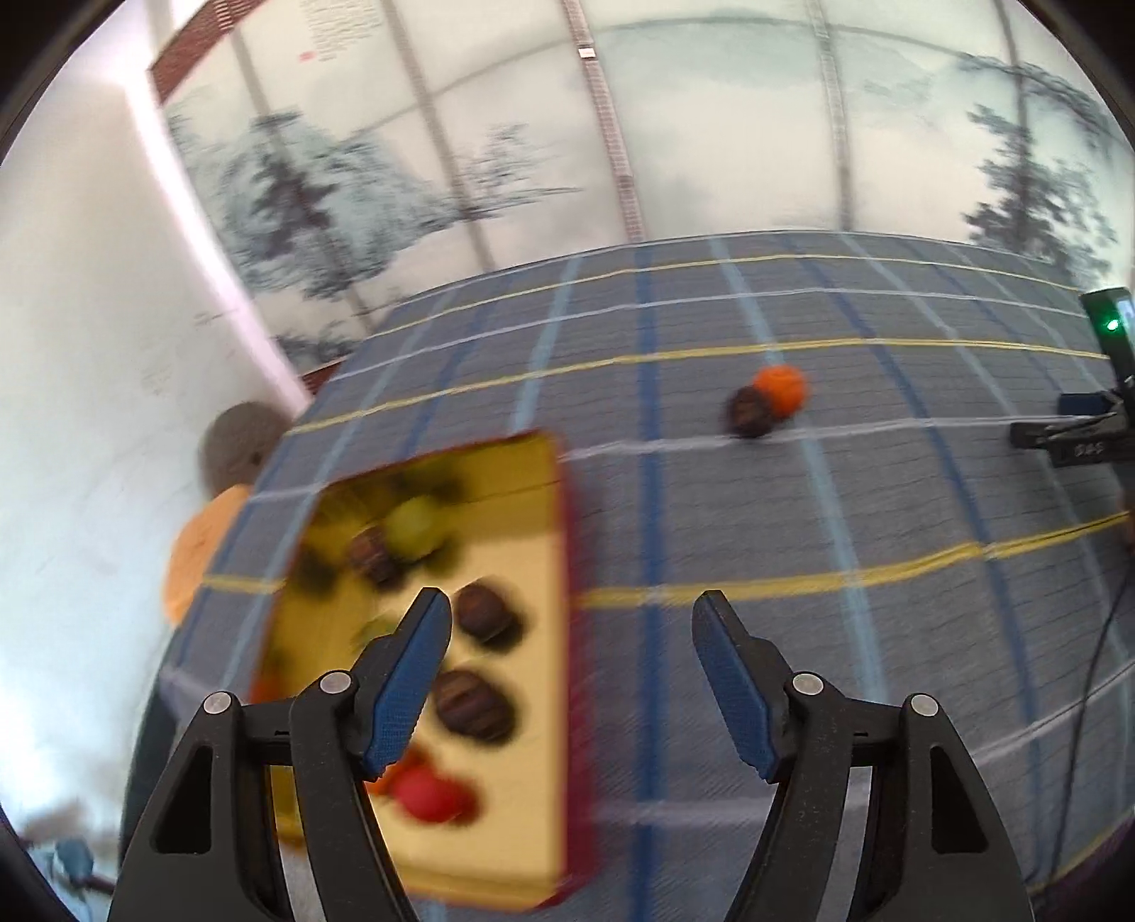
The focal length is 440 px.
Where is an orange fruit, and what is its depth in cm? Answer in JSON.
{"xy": [782, 385], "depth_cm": 25.5}
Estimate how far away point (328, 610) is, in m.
0.248
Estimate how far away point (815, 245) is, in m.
0.463
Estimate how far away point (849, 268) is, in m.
0.401
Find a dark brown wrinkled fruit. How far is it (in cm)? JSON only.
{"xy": [482, 613], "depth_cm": 20.8}
